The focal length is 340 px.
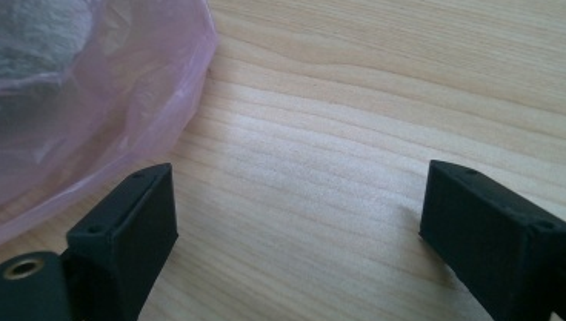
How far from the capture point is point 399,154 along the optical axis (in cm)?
11.9

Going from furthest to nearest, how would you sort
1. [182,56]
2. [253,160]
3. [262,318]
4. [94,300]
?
[182,56] → [253,160] → [262,318] → [94,300]

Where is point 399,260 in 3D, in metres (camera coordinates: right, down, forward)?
(0.034, 0.030, 0.101)

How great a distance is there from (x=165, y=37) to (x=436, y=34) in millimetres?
121

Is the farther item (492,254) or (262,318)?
(262,318)

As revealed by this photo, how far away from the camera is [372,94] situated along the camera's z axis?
133 millimetres

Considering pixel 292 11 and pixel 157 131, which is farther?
pixel 292 11

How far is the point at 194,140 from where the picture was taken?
0.126 metres

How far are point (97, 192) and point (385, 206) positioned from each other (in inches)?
3.61

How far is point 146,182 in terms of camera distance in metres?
0.080

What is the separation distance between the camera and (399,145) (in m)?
0.121

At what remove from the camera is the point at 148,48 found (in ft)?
0.482

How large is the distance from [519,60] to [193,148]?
135 millimetres

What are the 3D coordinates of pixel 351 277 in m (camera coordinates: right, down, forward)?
(0.020, 0.034, 0.099)

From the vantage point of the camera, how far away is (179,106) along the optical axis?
13.1 cm

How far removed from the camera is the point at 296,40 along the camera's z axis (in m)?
0.151

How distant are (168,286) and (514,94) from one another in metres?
0.141
